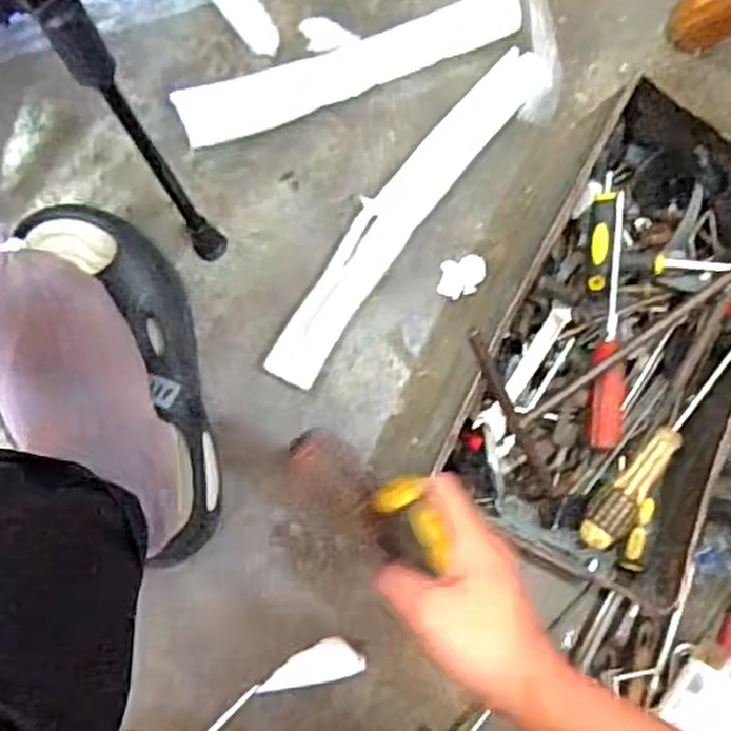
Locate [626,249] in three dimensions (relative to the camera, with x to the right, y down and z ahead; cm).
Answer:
(22.7, -10.1, 69.9)

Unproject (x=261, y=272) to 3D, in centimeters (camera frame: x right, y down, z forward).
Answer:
(-8.4, -7.6, 67.8)

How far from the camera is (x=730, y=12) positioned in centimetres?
66.5

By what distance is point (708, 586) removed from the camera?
72.7 centimetres

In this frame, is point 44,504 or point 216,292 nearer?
point 44,504

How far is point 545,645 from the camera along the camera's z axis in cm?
43.7

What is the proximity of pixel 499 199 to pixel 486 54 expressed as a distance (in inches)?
4.88

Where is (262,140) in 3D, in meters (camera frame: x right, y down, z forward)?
(-0.084, -0.185, 0.684)

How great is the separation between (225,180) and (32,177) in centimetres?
14.9

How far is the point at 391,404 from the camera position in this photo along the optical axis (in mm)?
682

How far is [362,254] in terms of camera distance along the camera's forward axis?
0.665 m

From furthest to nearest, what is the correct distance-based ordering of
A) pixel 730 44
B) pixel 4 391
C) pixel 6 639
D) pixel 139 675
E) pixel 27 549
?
pixel 730 44 > pixel 139 675 > pixel 4 391 > pixel 27 549 > pixel 6 639

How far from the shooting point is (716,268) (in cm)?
62.2

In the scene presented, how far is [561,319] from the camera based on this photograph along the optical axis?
66.7 centimetres

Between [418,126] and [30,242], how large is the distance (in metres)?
0.319

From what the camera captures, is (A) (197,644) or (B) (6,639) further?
(A) (197,644)

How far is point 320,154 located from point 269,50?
0.094 metres

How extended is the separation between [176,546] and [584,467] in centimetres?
33.1

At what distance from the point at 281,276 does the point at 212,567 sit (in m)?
0.245

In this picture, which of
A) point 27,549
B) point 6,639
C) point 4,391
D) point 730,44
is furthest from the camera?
point 730,44

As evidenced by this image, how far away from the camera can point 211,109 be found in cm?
66.1

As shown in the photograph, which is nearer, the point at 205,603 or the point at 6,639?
the point at 6,639

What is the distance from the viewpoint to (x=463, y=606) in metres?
0.442
